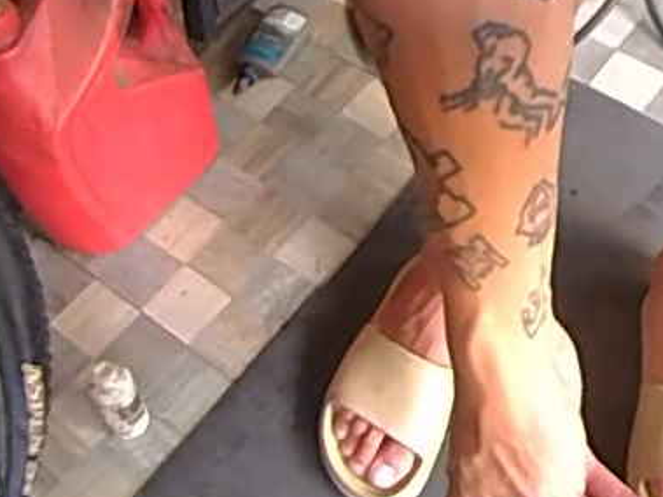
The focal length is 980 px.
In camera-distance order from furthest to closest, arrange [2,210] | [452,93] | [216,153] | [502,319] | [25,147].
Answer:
[216,153]
[25,147]
[2,210]
[502,319]
[452,93]

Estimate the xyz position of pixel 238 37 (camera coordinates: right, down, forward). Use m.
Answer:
(-0.117, -0.265, 1.222)

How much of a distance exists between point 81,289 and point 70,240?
0.178 feet

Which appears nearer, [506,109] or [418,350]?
[506,109]

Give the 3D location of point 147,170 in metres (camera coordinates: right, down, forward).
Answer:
(-0.184, -0.078, 0.966)

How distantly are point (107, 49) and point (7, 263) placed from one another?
9.00 inches

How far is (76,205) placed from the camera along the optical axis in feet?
3.041

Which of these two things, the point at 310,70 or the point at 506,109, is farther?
the point at 310,70

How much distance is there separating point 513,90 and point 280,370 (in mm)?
642

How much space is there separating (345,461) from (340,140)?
0.408 m

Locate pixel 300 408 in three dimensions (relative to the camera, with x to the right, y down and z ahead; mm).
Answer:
(-30, 151, 923)

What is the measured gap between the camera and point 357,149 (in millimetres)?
1131

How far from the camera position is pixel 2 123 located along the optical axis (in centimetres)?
83.2

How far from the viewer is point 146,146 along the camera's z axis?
94.3 cm

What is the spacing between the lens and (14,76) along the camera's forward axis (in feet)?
2.647

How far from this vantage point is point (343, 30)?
4.024 feet

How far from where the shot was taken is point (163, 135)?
0.960 m

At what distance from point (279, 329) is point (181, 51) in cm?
30.1

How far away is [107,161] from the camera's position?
35.58 inches

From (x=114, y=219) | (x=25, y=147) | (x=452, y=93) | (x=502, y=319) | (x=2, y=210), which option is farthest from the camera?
(x=114, y=219)

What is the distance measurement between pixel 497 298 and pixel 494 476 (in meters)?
0.089

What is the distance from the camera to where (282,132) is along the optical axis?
114.4 cm
